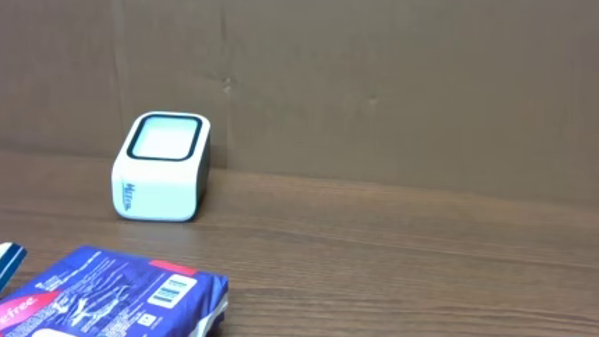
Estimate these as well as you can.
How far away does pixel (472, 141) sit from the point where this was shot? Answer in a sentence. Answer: The estimated depth of pixel (472, 141) from the camera is 24 in.
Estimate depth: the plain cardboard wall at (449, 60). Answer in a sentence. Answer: The distance between the lens and the plain cardboard wall at (449, 60) is 22 in.
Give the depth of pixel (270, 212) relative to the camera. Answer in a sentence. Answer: Measured from the camera, pixel (270, 212) is 21 in away.
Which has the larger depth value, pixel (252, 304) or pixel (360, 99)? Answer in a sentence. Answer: Between pixel (252, 304) and pixel (360, 99), the one lying at greater depth is pixel (360, 99).
